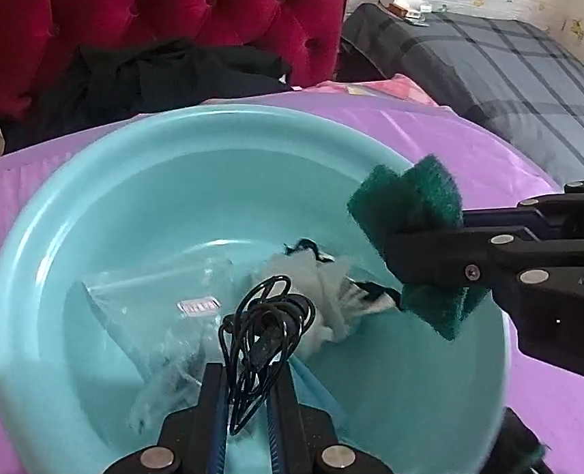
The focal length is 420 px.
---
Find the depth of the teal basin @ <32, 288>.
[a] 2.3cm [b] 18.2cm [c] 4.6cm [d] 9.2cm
b
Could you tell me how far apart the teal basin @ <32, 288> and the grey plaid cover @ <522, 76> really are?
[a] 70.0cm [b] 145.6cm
b
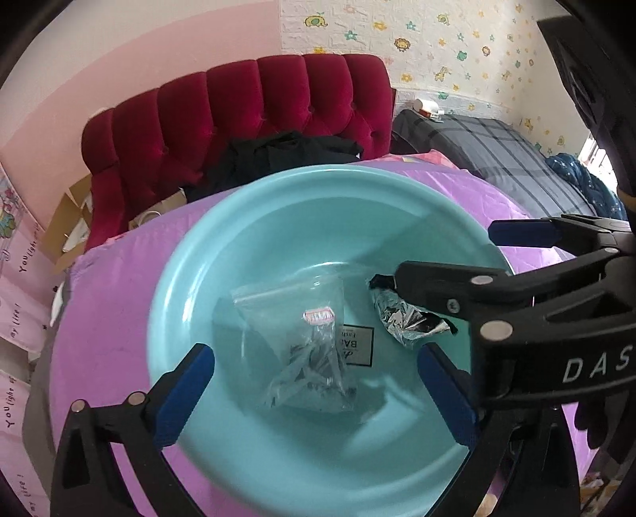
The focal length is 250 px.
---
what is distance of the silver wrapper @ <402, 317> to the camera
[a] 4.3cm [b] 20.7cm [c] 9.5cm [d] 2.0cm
b
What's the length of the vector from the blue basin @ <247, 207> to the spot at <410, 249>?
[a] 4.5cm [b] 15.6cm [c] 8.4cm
b
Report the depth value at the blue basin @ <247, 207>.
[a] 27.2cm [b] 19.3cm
b
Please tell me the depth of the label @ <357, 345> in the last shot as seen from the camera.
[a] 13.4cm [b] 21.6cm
b
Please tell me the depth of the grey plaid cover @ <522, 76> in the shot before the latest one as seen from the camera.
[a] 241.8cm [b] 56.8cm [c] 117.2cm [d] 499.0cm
c
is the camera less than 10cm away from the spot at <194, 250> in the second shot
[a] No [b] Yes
a
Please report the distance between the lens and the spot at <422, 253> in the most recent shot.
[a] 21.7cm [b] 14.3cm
a
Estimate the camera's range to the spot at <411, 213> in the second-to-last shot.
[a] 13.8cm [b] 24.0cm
a
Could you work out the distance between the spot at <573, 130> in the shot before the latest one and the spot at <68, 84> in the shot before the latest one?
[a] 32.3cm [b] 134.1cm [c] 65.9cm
b
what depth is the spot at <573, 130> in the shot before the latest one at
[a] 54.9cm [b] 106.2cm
b
